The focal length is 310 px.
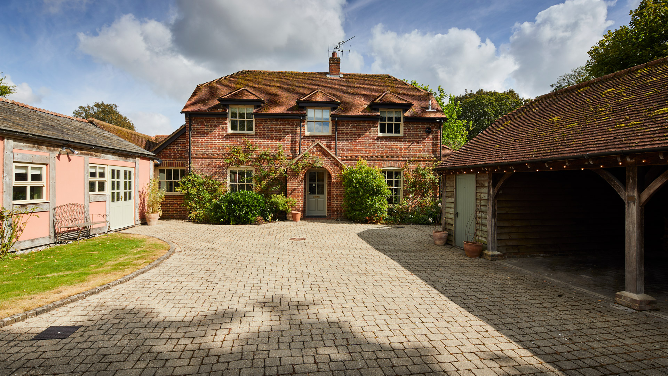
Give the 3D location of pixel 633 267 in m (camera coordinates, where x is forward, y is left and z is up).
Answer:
(5.15, -4.93, -1.30)

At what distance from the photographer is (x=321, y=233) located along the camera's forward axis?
12.0m

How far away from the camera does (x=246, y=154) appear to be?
51.9ft

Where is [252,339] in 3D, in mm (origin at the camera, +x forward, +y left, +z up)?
(3848, 998, -1866)

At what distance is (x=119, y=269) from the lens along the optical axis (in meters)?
6.71

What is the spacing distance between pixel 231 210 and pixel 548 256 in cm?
1186

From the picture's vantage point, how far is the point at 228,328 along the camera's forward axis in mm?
4152

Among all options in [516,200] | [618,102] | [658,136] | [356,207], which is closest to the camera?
[658,136]

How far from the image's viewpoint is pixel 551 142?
6863 mm

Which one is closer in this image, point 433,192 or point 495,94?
point 433,192

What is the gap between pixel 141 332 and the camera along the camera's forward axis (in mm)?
4023

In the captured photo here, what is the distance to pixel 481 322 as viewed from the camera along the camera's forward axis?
4.45 metres

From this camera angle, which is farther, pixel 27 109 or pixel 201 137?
pixel 201 137

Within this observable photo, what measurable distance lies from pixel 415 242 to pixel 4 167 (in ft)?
37.8

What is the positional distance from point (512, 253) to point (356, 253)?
4203 mm

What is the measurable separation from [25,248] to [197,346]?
7.92 meters

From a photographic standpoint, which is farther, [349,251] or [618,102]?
[349,251]

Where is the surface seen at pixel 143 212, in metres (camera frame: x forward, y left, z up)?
(14.20, 8.66, -1.13)

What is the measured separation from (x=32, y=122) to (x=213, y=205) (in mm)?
6711

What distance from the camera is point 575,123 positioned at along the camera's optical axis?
6996 mm

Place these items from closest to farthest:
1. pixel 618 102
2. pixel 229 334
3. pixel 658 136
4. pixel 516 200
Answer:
pixel 229 334 → pixel 658 136 → pixel 618 102 → pixel 516 200

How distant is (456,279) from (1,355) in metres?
6.93

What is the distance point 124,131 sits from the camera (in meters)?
19.2
